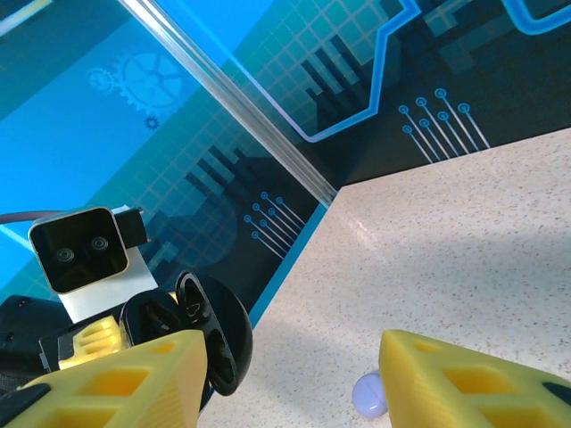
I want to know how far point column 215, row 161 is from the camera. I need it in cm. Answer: approx. 81 cm
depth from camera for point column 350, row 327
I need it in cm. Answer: approx. 52 cm
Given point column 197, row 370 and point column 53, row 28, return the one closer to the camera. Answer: point column 197, row 370
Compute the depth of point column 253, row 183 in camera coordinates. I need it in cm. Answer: approx. 85 cm
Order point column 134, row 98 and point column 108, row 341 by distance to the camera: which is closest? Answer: point column 108, row 341
